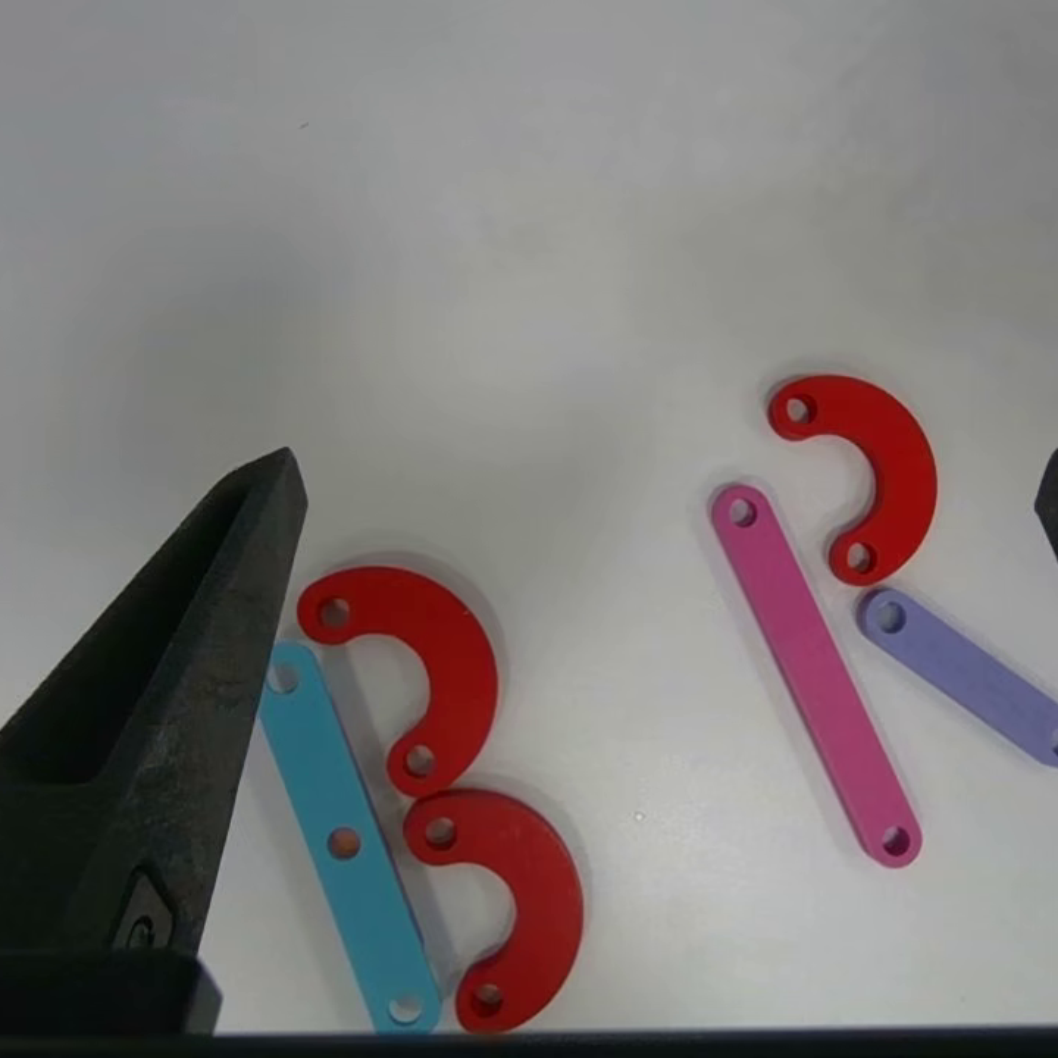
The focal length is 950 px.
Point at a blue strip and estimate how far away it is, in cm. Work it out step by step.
Pixel: (303, 732)
Edges: (308, 853), (378, 827)
Apparent span = sqrt((378 - 308)**2 + (853 - 827)**2) = 75 px
Physical span ~ 2.1 cm
Depth = focal length * physical span / apparent span = 950 * 2.1 / 75 = 26.6 cm
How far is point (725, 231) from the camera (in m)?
0.307
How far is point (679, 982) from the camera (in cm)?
29.1
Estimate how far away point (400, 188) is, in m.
0.296
